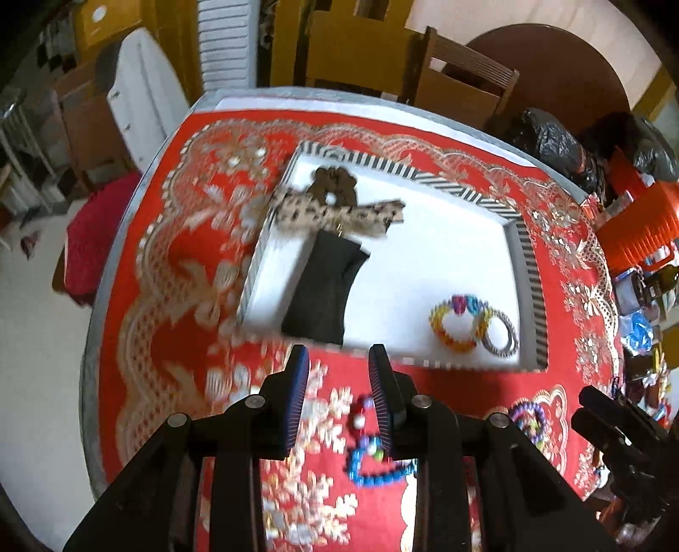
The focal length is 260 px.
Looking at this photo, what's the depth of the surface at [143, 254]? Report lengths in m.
0.223
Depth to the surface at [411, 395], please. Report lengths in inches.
3.4
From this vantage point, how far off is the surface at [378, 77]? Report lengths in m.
0.671
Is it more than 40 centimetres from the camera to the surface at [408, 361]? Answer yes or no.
No.
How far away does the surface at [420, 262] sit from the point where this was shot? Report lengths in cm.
27.7
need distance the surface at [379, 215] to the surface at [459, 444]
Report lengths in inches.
9.6
